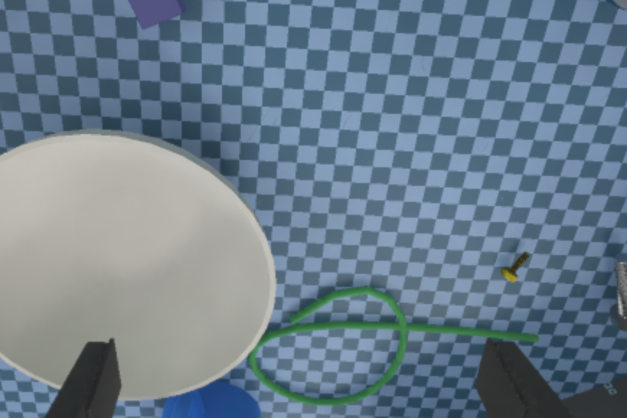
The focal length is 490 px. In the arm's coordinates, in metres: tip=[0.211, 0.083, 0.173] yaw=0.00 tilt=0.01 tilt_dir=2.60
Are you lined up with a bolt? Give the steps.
Bolt: at (515, 267)
Spot straight below the gripper: (278, 113)
Error right in the image ~ 0.148 m
Error up in the image ~ -0.097 m
Image right, in the arm's axes = (cos(yaw), sin(yaw)) = (cos(0.00), sin(0.00)) = (1.000, 0.000)
Image up, in the arm's axes = (-sin(yaw), cos(yaw)) = (0.000, 1.000)
Move = error right * image right + error up * image up = 0.148 * (1.000, 0.000) + (-0.097) * (0.000, 1.000) = (0.148, -0.097) m
Goal = tip + move = (0.211, 0.083) + (0.148, -0.097) = (0.359, -0.014) m
Length of the move = sqrt(0.148**2 + (-0.097)**2) = 0.177 m
Lined up (within 0.02 m)? 0.177 >= 0.02, so no
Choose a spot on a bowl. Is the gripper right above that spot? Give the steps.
Bowl: at (110, 261)
Spot straight below the gripper: (278, 113)
Error right in the image ~ -0.102 m
Error up in the image ~ -0.096 m
Image right, in the arm's axes = (cos(yaw), sin(yaw)) = (cos(0.00), sin(0.00)) = (1.000, 0.000)
Image up, in the arm's axes = (-sin(yaw), cos(yaw)) = (0.000, 1.000)
Move = error right * image right + error up * image up = -0.102 * (1.000, 0.000) + (-0.096) * (0.000, 1.000) = (-0.102, -0.096) m
Goal = tip + move = (0.211, 0.083) + (-0.102, -0.096) = (0.109, -0.013) m
Length of the move = sqrt((-0.102)**2 + (-0.096)**2) = 0.140 m
Lined up (within 0.02 m)? 0.140 >= 0.02, so no
